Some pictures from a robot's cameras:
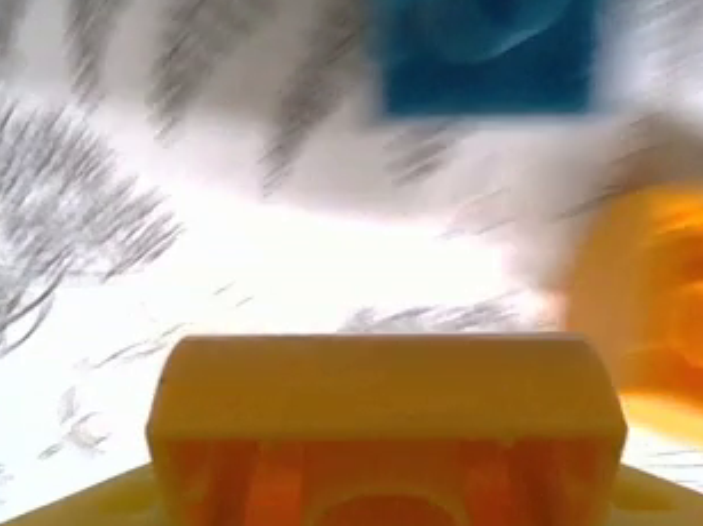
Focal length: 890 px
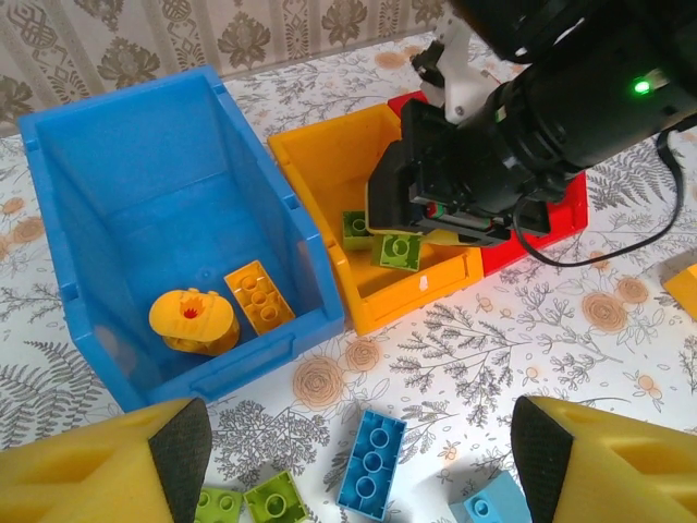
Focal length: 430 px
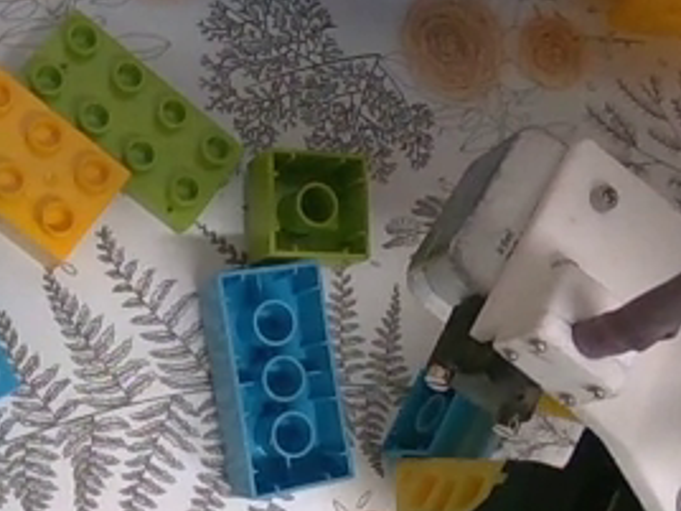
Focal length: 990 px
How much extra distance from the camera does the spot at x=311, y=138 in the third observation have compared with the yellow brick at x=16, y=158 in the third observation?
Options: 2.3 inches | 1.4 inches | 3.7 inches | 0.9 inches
2.3 inches
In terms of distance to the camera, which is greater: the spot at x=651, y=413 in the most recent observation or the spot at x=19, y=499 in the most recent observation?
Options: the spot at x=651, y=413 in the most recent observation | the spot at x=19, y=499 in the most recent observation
the spot at x=19, y=499 in the most recent observation
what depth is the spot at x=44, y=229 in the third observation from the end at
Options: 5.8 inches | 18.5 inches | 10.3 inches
5.8 inches
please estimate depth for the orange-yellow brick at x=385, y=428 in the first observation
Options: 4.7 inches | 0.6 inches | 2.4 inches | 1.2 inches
2.4 inches
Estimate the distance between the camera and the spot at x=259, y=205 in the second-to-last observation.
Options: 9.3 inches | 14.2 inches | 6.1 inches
14.2 inches
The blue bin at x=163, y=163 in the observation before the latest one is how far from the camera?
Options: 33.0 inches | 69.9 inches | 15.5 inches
15.5 inches
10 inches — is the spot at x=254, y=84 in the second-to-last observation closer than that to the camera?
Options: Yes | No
No
